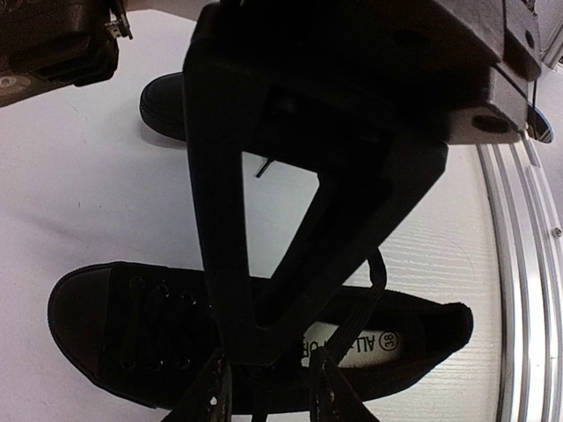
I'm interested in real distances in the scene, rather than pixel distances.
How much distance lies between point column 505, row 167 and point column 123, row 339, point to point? 36.1 centimetres
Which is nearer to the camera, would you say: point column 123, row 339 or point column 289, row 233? Point column 123, row 339
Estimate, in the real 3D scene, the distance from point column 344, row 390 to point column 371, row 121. 6.5 centimetres
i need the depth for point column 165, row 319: 14.2 centimetres
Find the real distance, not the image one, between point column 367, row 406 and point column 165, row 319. 13.7 centimetres
